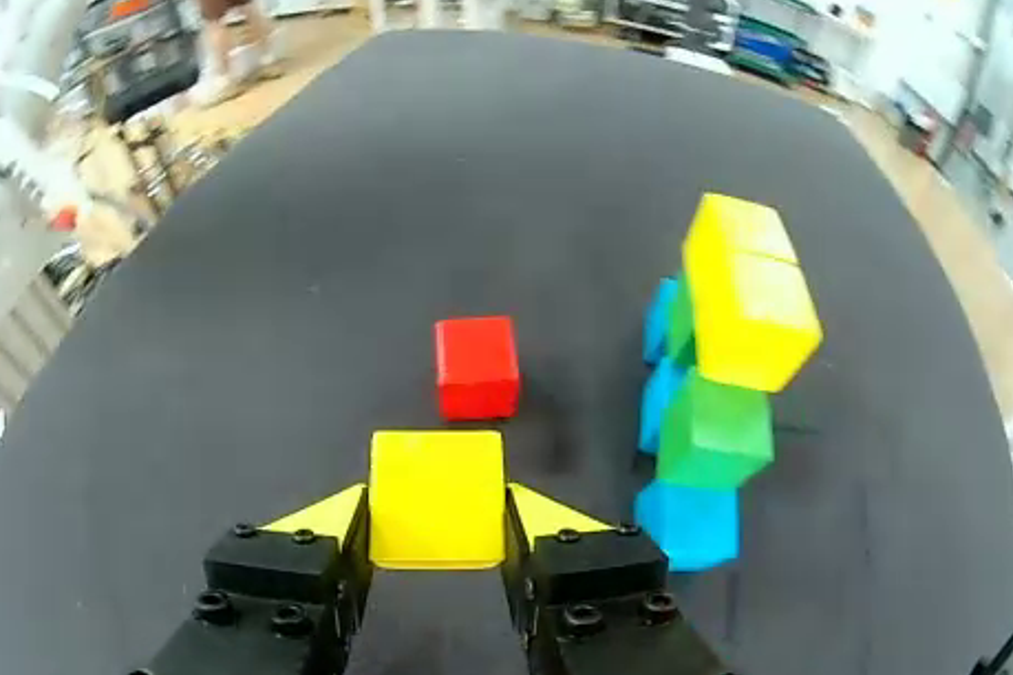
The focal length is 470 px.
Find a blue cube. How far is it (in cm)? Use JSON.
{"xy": [691, 523], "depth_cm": 13.0}
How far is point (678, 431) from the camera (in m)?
0.136
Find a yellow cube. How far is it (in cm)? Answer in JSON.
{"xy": [435, 481], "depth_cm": 10.4}
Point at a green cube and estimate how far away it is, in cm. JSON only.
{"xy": [716, 435], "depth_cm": 12.0}
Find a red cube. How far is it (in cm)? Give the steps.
Position in the image: (475, 354)
Opposite edges: (475, 317), (480, 417)
Span in the image = √((480 - 475)² + (417 - 317)²) = 100 px
Physical span ≈ 4.0 cm
Distance from the camera = focal length · physical span / span in the image = 470 · 4.0 / 100 = 18.8 cm
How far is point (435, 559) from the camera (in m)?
0.091
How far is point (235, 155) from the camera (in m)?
0.348
